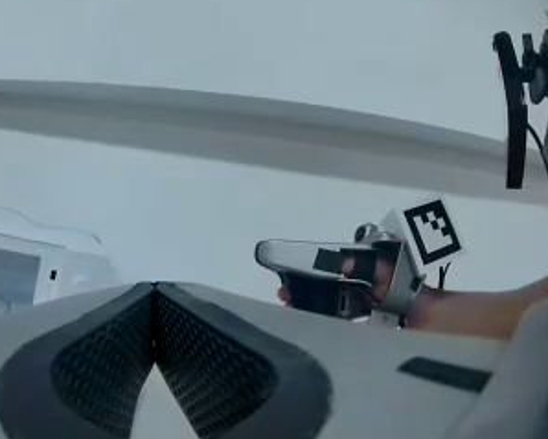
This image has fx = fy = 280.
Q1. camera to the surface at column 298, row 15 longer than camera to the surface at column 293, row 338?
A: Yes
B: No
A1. A

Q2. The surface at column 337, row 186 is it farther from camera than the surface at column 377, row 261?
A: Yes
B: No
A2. A

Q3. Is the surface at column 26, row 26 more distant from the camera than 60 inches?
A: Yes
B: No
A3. B

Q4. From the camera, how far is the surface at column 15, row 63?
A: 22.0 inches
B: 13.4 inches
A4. A

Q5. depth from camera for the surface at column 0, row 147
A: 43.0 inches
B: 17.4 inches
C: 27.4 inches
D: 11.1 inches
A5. C

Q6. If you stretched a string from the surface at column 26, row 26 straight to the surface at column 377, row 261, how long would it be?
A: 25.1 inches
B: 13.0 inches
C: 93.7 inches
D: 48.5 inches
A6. D

